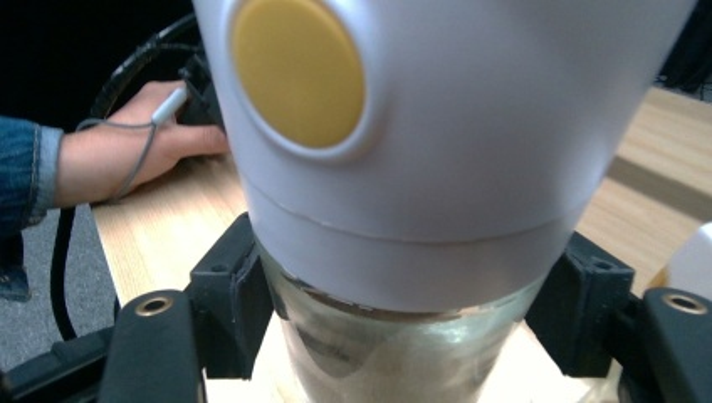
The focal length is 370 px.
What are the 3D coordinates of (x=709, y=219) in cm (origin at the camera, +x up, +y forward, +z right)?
(-1.3, 25.8, 25.2)

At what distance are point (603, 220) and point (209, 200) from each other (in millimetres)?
293

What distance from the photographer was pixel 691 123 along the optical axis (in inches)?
14.09

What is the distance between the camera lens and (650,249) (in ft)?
0.781

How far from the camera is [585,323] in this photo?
71 mm

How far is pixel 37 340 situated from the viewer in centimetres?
88.0

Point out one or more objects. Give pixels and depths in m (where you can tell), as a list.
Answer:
- round yellow button (298, 71)
- jar (403, 209): 0.046 m

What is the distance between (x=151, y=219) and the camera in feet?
0.882

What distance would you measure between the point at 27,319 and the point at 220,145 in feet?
3.337

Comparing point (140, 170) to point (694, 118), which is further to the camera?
point (694, 118)

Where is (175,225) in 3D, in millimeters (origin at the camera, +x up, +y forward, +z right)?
(-18, 265, -131)

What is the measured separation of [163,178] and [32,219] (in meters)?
0.088

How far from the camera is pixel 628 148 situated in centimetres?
32.5

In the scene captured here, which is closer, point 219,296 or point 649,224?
point 219,296

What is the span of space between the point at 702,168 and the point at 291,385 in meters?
0.363

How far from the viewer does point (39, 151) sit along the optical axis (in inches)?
9.43

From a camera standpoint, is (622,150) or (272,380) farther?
(622,150)

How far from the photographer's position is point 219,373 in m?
0.072
